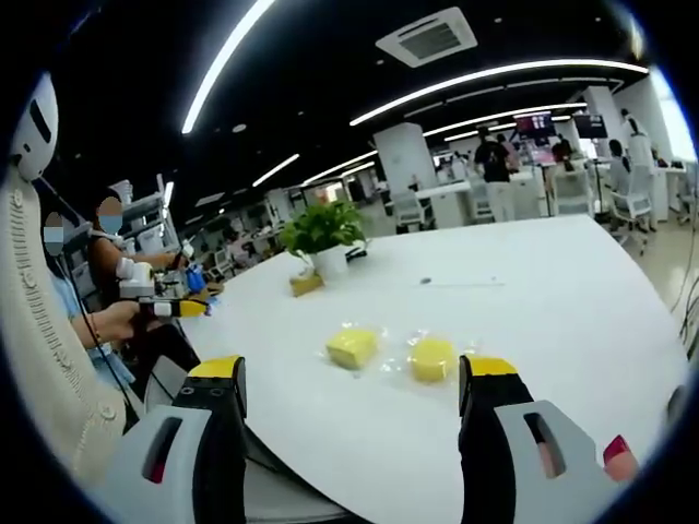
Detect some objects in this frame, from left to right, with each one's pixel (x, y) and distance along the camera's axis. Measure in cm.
1. white office chair: [223, 264], 511.5 cm
2. yellow box: [300, 285], 89.9 cm
3. green potted plant: [320, 233], 89.1 cm
4. yellow wrapped sponge: [351, 348], 42.1 cm
5. white office chair: [407, 209], 351.6 cm
6. yellow wrapped sponge: [431, 359], 32.6 cm
7. white office chair: [477, 195], 275.9 cm

